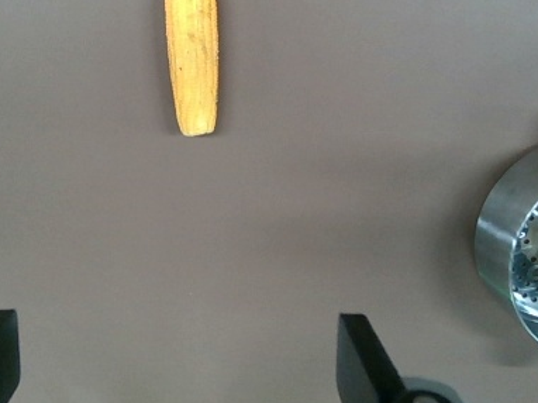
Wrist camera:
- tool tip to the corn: 397 mm
